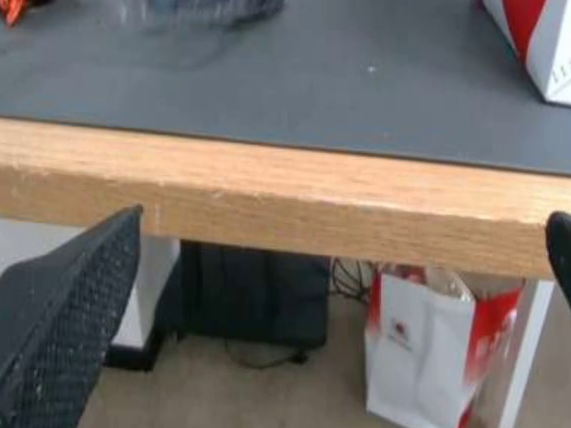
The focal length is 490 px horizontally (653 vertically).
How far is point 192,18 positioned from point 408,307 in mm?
746

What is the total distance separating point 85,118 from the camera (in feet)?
0.850

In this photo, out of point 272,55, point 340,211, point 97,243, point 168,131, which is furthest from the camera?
point 272,55

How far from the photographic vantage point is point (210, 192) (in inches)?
8.45

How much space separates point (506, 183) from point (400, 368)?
892mm

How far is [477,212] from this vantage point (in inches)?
7.88

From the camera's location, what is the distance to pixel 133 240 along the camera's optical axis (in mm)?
116

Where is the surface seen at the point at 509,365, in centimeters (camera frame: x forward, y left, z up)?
(97.4, -45.1, -23.0)

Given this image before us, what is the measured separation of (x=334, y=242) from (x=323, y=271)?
46.17 inches

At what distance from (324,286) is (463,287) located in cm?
46.0

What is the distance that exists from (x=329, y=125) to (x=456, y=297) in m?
0.775

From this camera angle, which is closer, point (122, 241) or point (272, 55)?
point (122, 241)

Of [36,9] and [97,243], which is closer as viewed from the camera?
[97,243]

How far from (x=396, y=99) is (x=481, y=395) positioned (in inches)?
37.38

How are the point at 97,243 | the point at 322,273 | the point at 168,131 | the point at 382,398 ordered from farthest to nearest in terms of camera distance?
the point at 322,273 → the point at 382,398 → the point at 168,131 → the point at 97,243

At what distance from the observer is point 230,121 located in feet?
0.854

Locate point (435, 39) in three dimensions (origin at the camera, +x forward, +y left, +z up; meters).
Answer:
(0.390, -0.122, 0.106)

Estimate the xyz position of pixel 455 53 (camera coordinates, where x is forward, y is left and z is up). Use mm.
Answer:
(363, -129, 91)

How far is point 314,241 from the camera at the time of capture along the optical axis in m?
0.215

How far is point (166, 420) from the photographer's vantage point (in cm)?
111.1

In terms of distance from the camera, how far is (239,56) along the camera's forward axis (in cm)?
34.2

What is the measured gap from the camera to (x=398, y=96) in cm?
29.5

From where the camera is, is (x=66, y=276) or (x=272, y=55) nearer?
(x=66, y=276)
